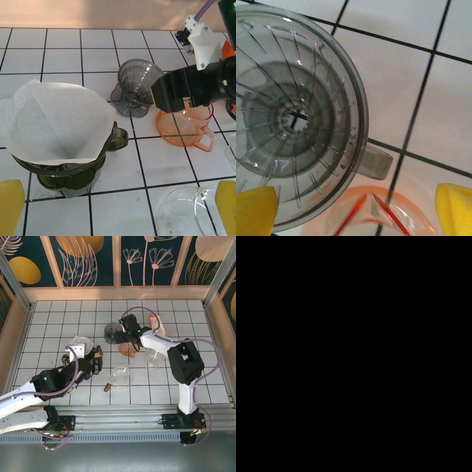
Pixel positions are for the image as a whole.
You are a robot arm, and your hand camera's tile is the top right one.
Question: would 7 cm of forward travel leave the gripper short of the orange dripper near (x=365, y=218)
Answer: No.

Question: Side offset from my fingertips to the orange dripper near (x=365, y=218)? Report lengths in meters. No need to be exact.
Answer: Right: 0.01 m.

